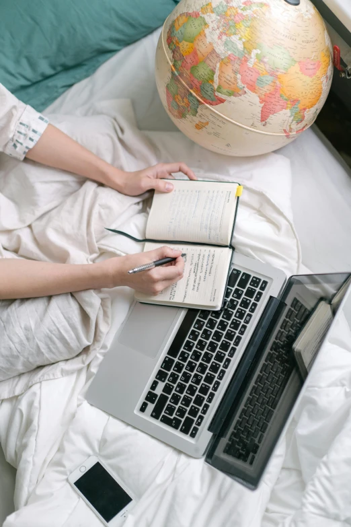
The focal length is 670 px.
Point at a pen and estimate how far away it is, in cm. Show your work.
Position in the image: (152, 264)
Endpoints: (128, 272), (185, 254)
Apparent span = √((185 − 128)² + (272 − 254)²) = 60 px
True span ≈ 8.8 cm
Distance from the camera = focal length × true span ÷ apparent span = 670 × 8.8 ÷ 60 = 98.3 cm
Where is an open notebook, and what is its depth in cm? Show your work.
Position in the image: (196, 239)
Endpoints: (189, 306), (199, 181)
Apparent span = √((199 − 189)² + (306 − 181)²) = 125 px
True span ≈ 19.3 cm
Distance from the camera = focal length × true span ÷ apparent span = 670 × 19.3 ÷ 125 = 103.4 cm
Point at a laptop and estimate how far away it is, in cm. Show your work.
Position in the image: (218, 366)
Endpoints: (129, 423), (349, 281)
Apparent span = √((349 − 129)² + (423 − 281)²) = 262 px
True span ≈ 37.7 cm
Distance from the camera = focal length × true span ÷ apparent span = 670 × 37.7 ÷ 262 = 96.4 cm
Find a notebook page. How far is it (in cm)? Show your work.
Position in the image: (196, 276)
Endpoints: (141, 301), (230, 258)
Apparent span = √((230 − 141)² + (301 − 258)²) = 99 px
True span ≈ 14.8 cm
Distance from the camera = focal length × true span ÷ apparent span = 670 × 14.8 ÷ 99 = 100.2 cm
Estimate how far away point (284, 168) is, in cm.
111.1
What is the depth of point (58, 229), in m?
1.053
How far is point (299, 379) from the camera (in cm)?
88.5
